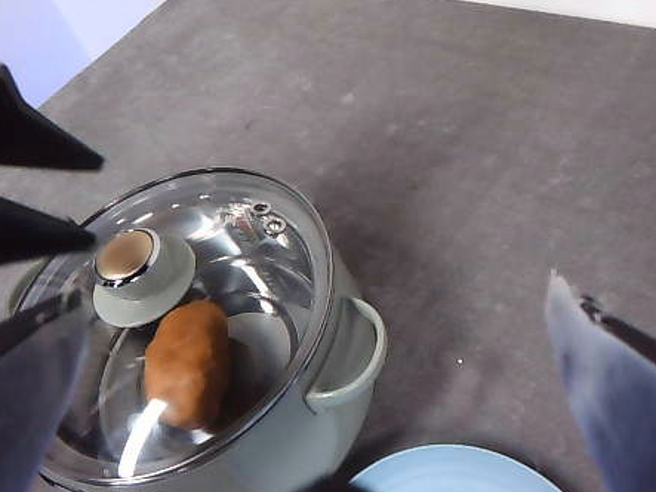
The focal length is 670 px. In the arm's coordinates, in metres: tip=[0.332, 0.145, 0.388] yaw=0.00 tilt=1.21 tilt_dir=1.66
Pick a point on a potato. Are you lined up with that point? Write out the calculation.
Potato: at (187, 362)
Going straight down, the gripper lands: below the image
Gap right in the image: about -0.152 m
Gap up in the image: about 0.168 m
Image right, in the arm's axes = (cos(yaw), sin(yaw)) = (cos(0.00), sin(0.00)) = (1.000, 0.000)
Image up, in the arm's axes = (-sin(yaw), cos(yaw)) = (0.000, 1.000)
Move = gap right * image right + gap up * image up = -0.152 * (1.000, 0.000) + 0.168 * (0.000, 1.000) = (-0.152, 0.168) m
Goal = tip + move = (0.332, 0.145) + (-0.152, 0.168) = (0.180, 0.313) m
Distance to move = sqrt((-0.152)^2 + 0.168^2) = 0.227 m
Lined up (within 0.02 m)? 0.227 >= 0.02, so no
